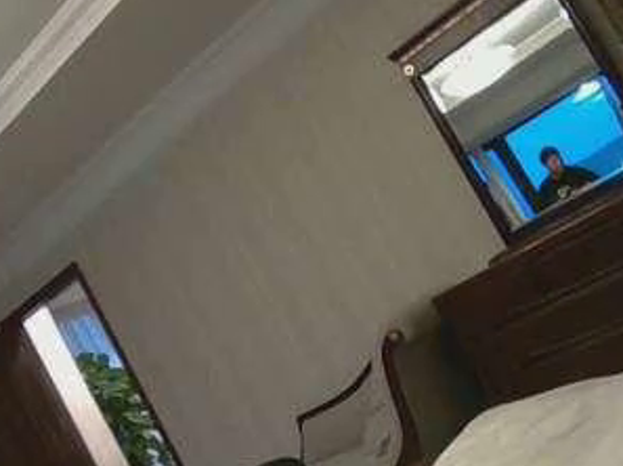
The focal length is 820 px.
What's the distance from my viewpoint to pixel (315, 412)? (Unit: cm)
~412.3 centimeters
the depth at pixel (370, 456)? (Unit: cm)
~346.8 centimeters
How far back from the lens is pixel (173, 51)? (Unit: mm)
~3925 millimeters
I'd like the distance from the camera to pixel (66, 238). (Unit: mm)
~4863 millimeters
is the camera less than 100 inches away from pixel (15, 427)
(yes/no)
no
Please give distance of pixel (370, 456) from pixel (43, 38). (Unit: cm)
~221.2 centimeters
